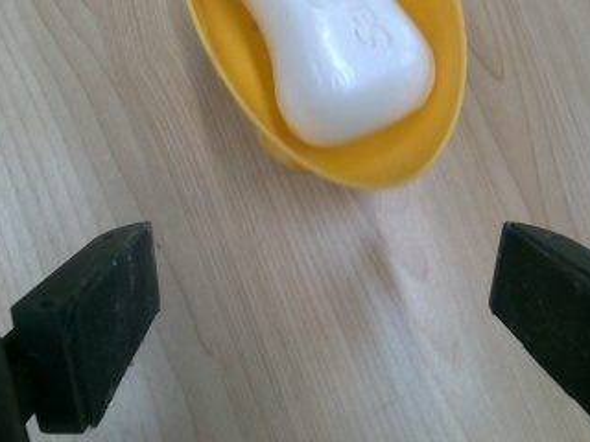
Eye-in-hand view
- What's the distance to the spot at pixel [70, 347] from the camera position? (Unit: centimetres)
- 6 cm
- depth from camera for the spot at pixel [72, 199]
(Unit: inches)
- 7 in
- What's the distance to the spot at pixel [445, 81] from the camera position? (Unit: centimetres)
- 12 cm
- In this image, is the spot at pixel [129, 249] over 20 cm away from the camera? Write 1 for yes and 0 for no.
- 0
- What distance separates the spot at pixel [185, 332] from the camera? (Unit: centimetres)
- 16 cm
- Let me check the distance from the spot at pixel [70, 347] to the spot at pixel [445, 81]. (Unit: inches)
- 5 in
